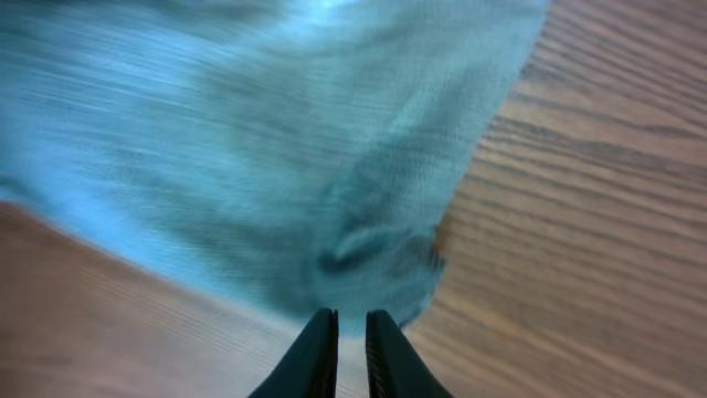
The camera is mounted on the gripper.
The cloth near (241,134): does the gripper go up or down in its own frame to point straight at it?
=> up
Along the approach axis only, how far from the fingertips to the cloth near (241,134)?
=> around 11.8 centimetres
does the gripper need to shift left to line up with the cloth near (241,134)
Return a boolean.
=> true
